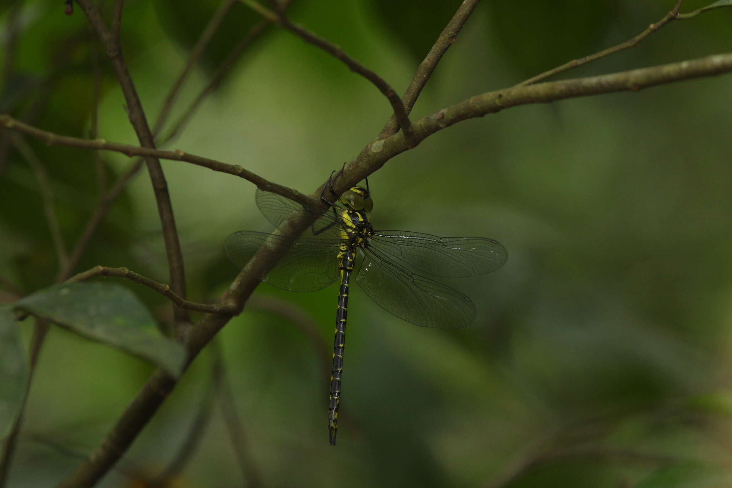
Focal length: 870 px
length (the thin brown branch seen at (151, 285)) (cm): 4.6
farthest of the green leaf seen at (106, 320) and the thin brown branch seen at (151, 285): thin brown branch
est. distance the green leaf seen at (106, 320) to the thin brown branch seen at (151, 285) (cm): 3.5
